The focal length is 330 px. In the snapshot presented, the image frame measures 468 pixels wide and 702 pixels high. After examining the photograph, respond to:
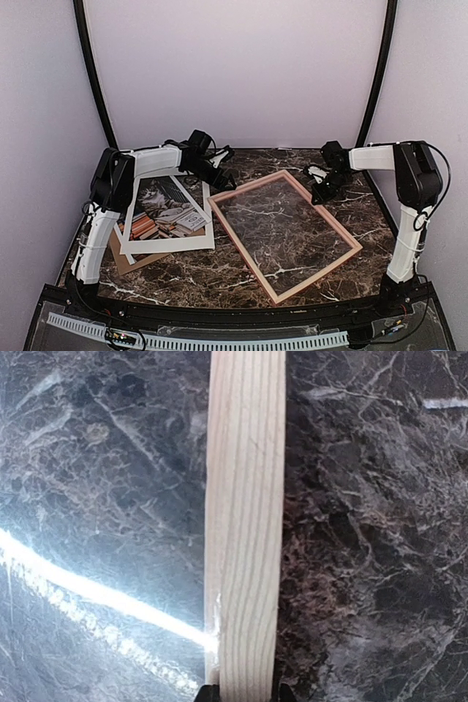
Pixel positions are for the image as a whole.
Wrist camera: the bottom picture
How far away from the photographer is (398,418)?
0.290ft

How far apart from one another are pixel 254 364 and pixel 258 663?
75mm

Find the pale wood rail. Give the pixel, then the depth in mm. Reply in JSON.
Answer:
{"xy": [244, 493], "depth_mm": 76}

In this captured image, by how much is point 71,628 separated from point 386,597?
0.364 feet

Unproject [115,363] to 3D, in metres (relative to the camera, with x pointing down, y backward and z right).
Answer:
(-0.054, -0.095, -0.040)

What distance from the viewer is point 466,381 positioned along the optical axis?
0.276 ft

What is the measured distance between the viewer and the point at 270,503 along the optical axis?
7.6cm

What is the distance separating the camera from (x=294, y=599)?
9.8 centimetres

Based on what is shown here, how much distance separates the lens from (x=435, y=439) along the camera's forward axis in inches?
3.46

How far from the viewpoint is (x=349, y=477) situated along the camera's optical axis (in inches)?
3.63

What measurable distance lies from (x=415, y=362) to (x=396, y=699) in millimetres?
118

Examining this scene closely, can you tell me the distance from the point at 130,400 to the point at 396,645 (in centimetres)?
11.9

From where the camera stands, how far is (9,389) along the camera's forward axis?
10.0cm

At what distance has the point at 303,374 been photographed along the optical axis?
0.296 ft

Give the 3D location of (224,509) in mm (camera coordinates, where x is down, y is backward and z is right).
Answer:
(-4, -76, -2)
